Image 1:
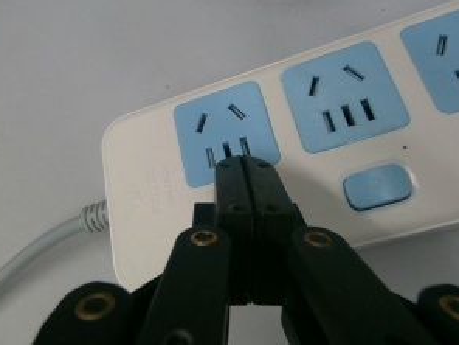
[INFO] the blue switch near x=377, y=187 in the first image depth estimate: 101 millimetres
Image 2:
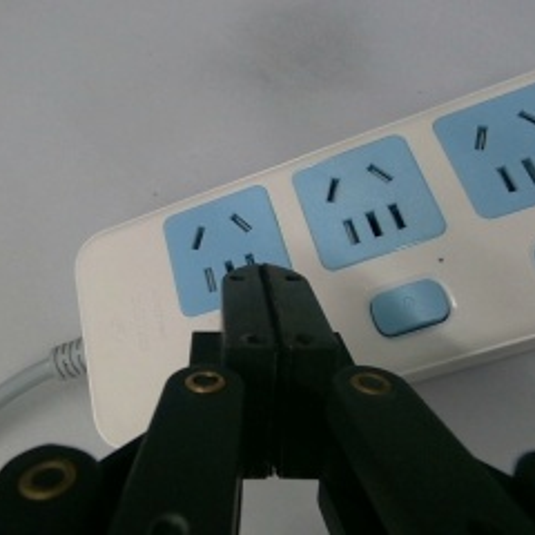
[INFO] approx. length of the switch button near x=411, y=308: 19 millimetres
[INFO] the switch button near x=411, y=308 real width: 11 millimetres
